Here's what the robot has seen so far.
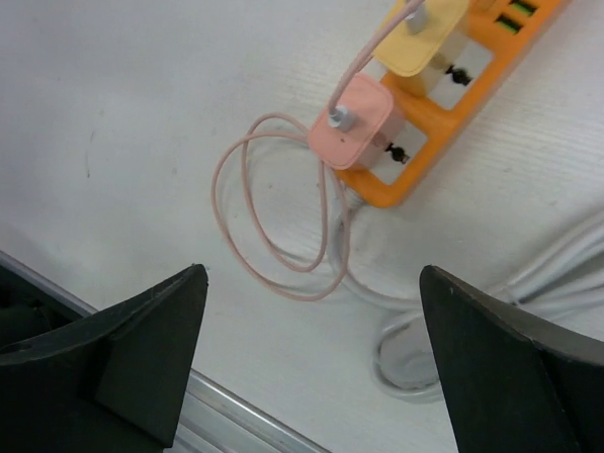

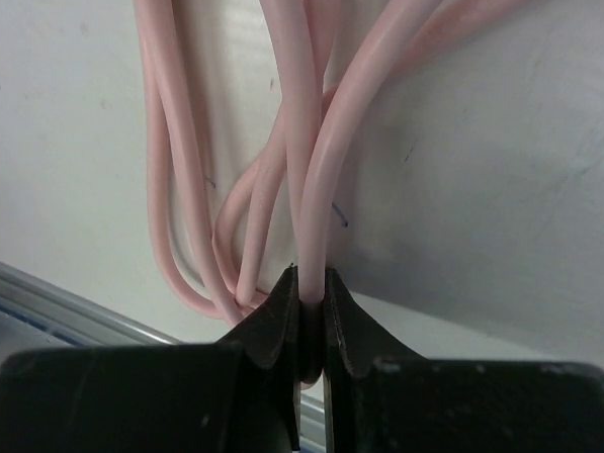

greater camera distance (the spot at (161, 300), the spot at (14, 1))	The spot at (161, 300)
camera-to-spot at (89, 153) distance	16.3 cm
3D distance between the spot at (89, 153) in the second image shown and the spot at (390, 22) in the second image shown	13.5 cm
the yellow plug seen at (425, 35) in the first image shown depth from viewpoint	16.6 cm
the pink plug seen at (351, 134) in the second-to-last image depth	18.3 cm
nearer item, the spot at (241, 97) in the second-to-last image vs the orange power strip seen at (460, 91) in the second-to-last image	The orange power strip seen at (460, 91) in the second-to-last image
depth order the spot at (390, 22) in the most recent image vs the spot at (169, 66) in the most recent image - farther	The spot at (169, 66) in the most recent image
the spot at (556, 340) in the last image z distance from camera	12.2 cm
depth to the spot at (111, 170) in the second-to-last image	35.0 cm
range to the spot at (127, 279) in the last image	21.9 cm
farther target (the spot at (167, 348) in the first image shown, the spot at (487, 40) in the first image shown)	The spot at (487, 40) in the first image shown
